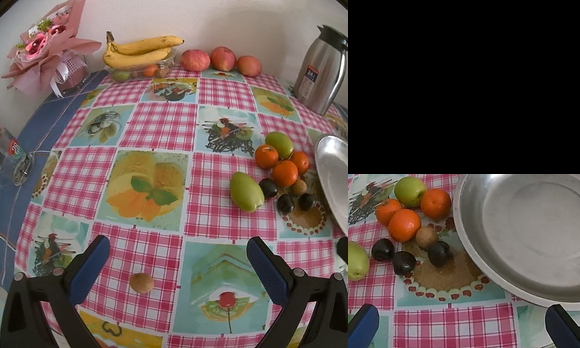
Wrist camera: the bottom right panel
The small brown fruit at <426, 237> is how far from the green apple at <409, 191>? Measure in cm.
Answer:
Roughly 7.0 cm in a straight line.
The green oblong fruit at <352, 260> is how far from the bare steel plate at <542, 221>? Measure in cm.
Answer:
Roughly 22.4 cm in a straight line.
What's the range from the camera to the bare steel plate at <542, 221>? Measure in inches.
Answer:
Maybe 8.6 in.
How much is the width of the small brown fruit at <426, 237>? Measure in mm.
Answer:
Looks like 25 mm.
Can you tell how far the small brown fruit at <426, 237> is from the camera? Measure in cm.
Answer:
That's 20.6 cm.
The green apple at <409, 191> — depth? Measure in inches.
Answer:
Somewhere near 9.1 in.
